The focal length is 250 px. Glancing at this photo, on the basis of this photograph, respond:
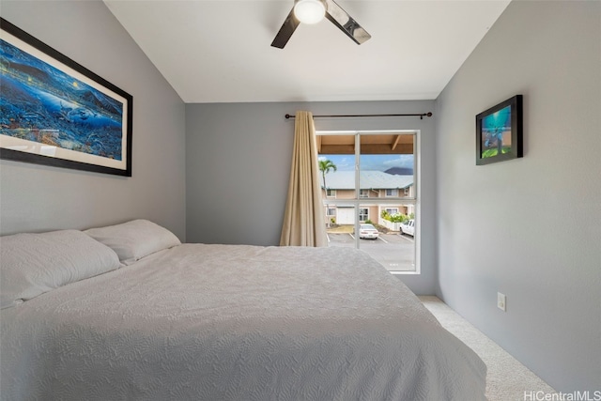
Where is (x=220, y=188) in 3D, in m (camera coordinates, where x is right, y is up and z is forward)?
(-0.97, 0.15, 3.04)

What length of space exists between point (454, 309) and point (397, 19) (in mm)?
2719

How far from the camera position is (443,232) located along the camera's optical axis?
279 centimetres

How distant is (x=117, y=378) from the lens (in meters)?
0.79

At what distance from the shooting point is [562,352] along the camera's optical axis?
143 cm

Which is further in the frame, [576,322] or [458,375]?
[576,322]

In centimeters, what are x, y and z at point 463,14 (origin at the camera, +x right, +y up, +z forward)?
(124, 141, 191)

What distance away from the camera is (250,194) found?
3.02 metres

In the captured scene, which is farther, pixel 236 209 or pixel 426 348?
pixel 236 209

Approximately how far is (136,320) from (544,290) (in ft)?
7.15

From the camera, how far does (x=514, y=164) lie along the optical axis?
5.89 ft

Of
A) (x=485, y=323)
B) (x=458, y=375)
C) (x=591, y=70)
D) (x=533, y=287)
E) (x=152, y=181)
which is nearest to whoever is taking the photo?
(x=458, y=375)

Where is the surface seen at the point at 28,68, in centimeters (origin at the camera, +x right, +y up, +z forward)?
(-149, 72, 138)

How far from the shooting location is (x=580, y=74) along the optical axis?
1.33 metres

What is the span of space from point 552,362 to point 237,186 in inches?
116

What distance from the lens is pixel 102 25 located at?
6.23 ft

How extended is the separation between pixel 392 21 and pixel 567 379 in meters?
2.60

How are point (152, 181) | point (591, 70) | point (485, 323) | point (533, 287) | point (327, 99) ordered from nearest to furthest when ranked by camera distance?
point (591, 70) → point (533, 287) → point (485, 323) → point (152, 181) → point (327, 99)

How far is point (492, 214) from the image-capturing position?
201 centimetres

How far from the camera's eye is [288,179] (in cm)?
300

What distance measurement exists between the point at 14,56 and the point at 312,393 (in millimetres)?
2096

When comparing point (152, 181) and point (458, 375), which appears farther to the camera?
point (152, 181)

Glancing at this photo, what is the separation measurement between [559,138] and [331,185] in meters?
2.07
